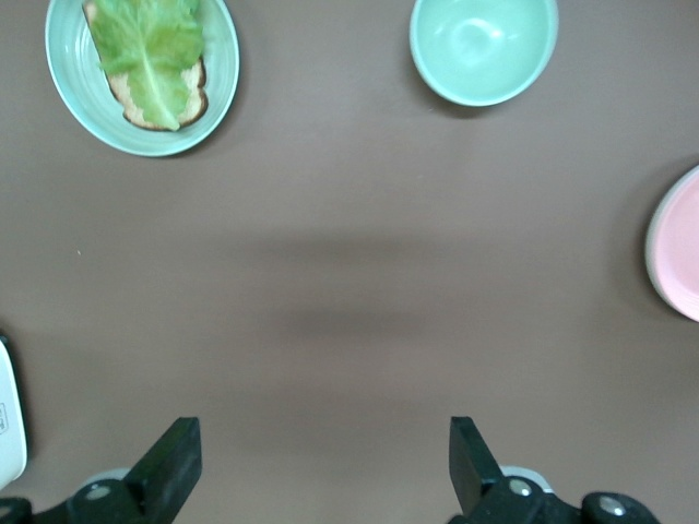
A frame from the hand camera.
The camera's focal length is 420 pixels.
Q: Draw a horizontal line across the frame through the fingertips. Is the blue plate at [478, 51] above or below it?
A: above
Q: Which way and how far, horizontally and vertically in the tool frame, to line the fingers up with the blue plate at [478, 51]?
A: right by 14.1 cm, then up by 26.1 cm
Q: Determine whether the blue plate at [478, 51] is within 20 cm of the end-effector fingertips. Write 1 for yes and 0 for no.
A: 0
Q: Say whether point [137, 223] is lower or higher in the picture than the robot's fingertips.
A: higher
